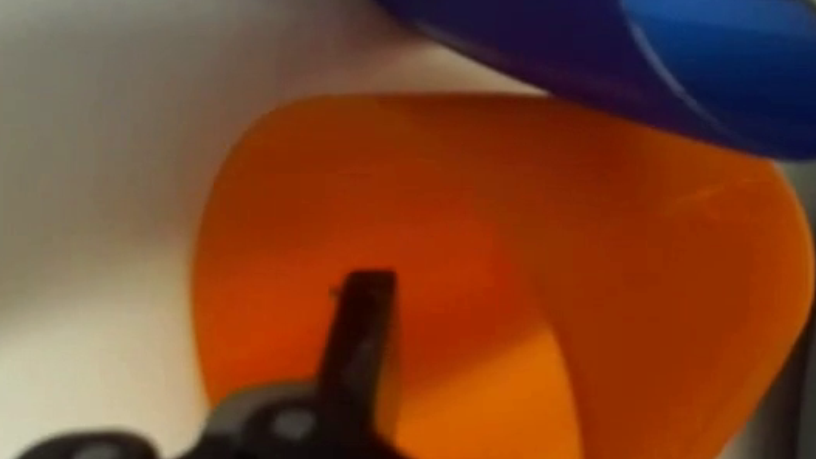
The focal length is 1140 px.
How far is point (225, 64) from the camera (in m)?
0.18
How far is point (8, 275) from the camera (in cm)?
16.3
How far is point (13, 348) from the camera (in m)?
0.17
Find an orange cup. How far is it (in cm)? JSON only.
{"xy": [593, 244], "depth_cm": 14.2}
